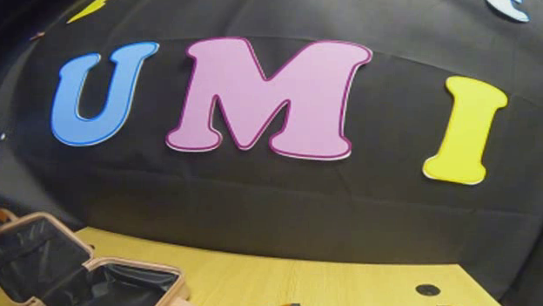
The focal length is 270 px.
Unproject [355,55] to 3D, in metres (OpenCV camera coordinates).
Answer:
(0.135, -0.220, 0.453)

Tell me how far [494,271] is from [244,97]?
85.8cm

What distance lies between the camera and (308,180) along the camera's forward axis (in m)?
0.520

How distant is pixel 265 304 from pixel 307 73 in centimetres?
48.5

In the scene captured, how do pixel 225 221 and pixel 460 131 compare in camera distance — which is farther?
pixel 225 221

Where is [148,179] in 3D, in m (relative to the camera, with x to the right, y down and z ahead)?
(-0.316, 0.043, 0.588)

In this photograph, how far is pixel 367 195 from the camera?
50.9 centimetres

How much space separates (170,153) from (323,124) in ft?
1.106

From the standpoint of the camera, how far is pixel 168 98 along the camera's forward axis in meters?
0.530

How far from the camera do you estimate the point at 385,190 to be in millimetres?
501

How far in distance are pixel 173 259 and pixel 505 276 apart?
988 millimetres

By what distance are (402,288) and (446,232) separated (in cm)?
19.6

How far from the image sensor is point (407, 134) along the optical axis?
47.0 cm

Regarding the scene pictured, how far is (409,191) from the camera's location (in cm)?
49.2

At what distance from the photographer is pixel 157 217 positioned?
2.038 feet

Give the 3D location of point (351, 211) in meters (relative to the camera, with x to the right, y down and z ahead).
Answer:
(0.169, 0.139, 0.523)

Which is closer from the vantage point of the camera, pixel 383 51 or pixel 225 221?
pixel 383 51

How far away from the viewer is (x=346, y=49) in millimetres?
452

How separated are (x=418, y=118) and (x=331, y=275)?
428 mm

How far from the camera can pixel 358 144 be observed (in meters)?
0.488
